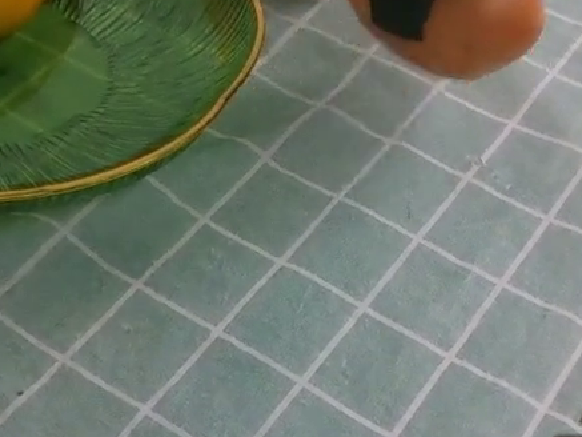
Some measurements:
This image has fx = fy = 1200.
The distance from the camera to the spot at pixel (564, 117) exceeds that to the spot at pixel (3, 187) by 8 cm.
Straight-line distance, the spot at pixel (85, 144) to the spot at pixel (548, 157): 20 cm.
Between the spot at pixel (252, 95) and the spot at pixel (465, 391), the one lying at greater depth is the spot at pixel (252, 95).
In this image, the depth of the spot at pixel (85, 144) is roughly 51 cm.
The distance from the camera to the spot at pixel (548, 157) is 55 cm.
